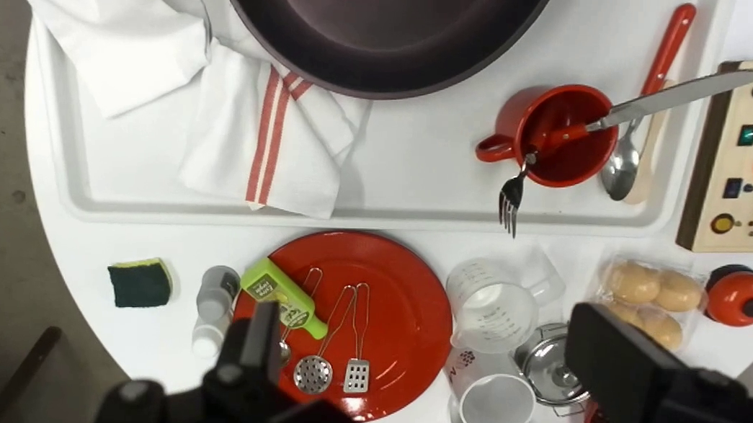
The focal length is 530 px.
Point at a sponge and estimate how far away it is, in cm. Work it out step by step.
Pixel: (140, 283)
Edge pixels: (113, 288), (173, 279)
Span in pixels = √((173 - 113)² + (288 - 279)²) = 61 px
Physical span ≈ 7.1 cm
Distance from the camera = focal length · physical span / span in pixels = 530 · 7.1 / 61 = 61.7 cm
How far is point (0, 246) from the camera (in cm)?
140.9
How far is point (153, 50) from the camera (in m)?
0.504
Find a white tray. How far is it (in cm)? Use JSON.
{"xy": [163, 217], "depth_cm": 57.0}
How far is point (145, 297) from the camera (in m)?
0.614
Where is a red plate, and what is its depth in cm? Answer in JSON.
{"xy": [400, 310], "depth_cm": 60.1}
